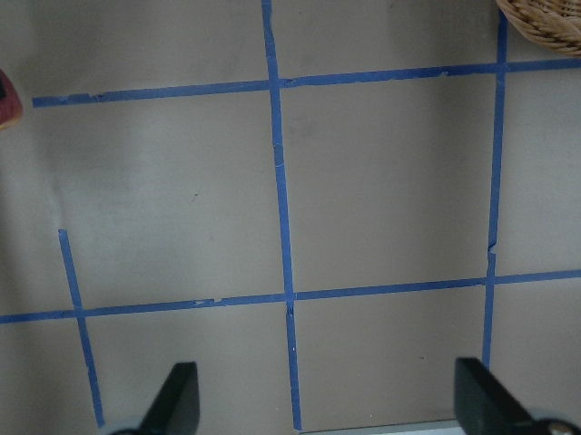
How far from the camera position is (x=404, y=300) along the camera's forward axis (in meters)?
0.502

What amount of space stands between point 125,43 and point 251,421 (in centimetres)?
46.6

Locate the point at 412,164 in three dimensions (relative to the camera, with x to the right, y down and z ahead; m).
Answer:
(0.131, -0.058, 0.461)

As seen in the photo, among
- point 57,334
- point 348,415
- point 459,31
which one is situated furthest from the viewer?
point 348,415

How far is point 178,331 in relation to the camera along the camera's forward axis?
1.650 feet

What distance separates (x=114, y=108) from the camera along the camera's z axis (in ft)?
1.432

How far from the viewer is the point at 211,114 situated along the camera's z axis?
44.1 centimetres

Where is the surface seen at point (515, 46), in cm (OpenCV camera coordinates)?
(23.0, -17.7, 43.4)

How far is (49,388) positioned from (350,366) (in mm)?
372

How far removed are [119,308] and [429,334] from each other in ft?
1.220

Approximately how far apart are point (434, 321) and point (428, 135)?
0.730 feet

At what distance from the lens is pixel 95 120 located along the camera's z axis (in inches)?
17.27

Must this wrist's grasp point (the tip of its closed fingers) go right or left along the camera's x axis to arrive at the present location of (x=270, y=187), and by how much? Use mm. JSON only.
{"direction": "left", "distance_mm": 36}

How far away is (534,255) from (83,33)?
545 mm

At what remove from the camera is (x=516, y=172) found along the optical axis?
46.7cm

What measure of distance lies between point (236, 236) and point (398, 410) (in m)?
0.309

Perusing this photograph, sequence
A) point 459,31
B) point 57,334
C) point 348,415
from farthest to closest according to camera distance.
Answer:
point 348,415
point 57,334
point 459,31

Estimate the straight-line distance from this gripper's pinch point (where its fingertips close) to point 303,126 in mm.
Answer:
326

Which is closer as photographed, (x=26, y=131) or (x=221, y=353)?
(x=26, y=131)

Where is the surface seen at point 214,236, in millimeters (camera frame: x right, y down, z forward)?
(-87, 22, 475)

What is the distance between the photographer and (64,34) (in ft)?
1.370

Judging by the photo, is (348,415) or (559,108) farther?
(348,415)

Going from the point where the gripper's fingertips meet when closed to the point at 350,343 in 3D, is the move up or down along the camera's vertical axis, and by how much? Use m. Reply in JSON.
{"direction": "down", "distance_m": 0.096}

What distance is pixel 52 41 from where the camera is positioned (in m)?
0.419

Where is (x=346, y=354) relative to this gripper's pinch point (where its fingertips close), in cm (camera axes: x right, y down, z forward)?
(5.4, 11.1, 35.8)

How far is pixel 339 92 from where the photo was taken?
1.442 feet
